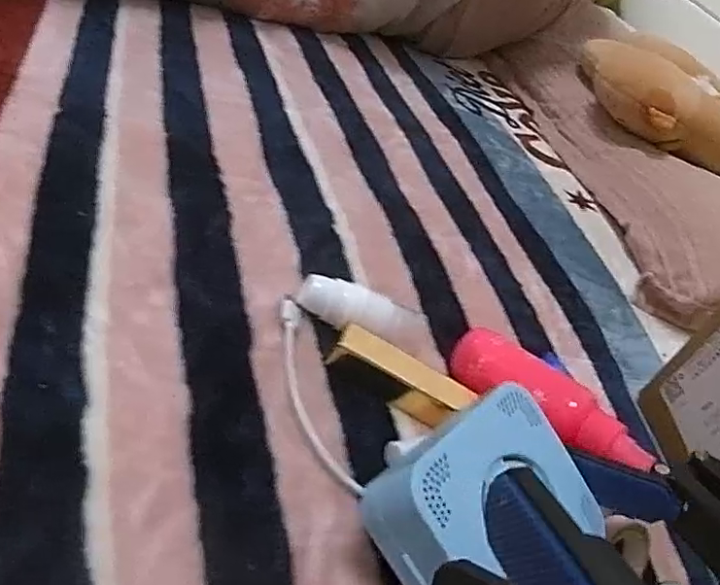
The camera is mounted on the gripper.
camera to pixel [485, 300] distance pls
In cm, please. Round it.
around 37 cm
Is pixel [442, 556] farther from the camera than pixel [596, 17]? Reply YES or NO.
NO
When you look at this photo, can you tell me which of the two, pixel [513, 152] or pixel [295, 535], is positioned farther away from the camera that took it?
pixel [513, 152]
